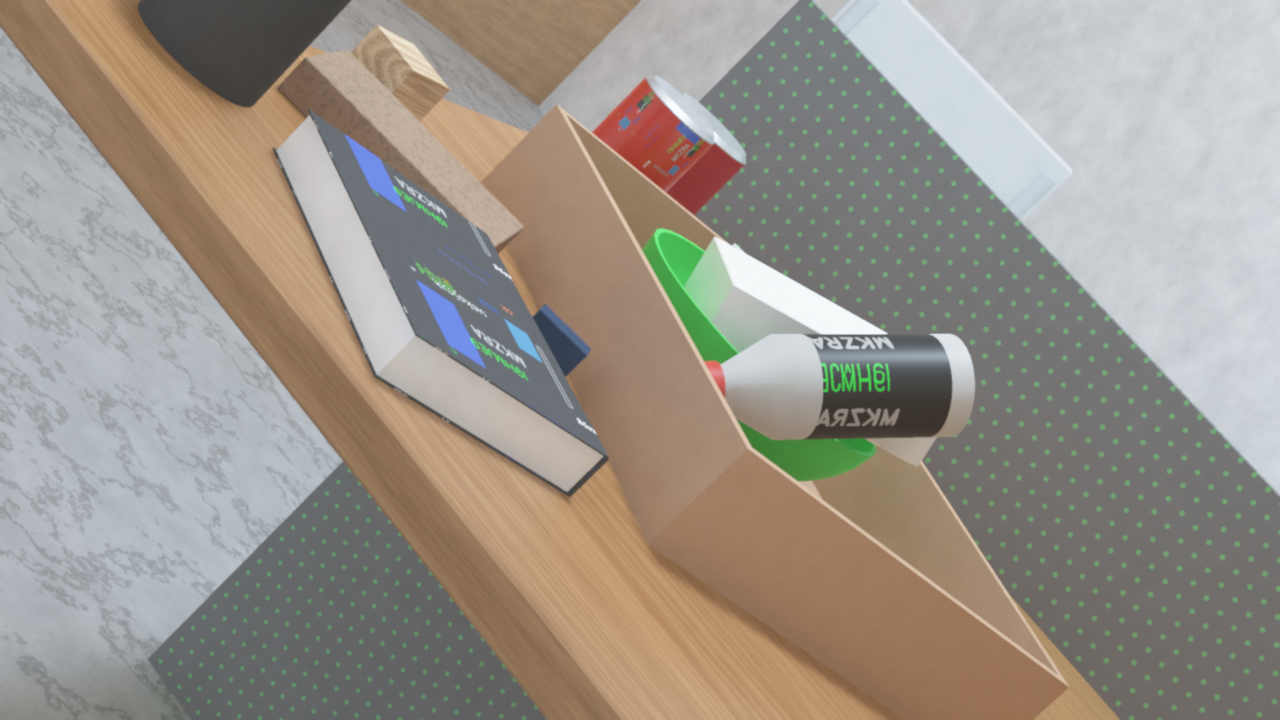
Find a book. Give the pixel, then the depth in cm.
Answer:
(437, 307), 118.3 cm

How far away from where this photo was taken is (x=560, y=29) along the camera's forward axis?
18.118 ft

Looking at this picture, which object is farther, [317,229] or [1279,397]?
[1279,397]

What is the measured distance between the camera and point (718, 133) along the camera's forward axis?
1.765m

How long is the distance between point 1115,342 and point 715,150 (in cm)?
38.0

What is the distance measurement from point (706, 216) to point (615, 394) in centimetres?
69.5

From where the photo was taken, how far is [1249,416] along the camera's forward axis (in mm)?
3934

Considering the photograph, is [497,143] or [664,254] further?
[497,143]

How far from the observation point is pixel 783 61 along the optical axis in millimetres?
2017

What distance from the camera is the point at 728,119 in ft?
6.662

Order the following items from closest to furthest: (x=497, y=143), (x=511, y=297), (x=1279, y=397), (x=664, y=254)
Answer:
1. (x=511, y=297)
2. (x=664, y=254)
3. (x=497, y=143)
4. (x=1279, y=397)

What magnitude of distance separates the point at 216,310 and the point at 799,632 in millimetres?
1801

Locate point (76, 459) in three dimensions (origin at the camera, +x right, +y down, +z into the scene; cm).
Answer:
(-56.6, 10.0, 239.6)

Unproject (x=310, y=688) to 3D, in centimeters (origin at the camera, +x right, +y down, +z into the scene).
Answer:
(-29.5, 29.4, 213.6)

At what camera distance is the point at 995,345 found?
1.932 metres

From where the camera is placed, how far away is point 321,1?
1.273m

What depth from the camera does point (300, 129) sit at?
4.191 feet

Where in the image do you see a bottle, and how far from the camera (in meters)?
(850, 386), 1.368 meters

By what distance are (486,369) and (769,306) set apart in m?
0.309
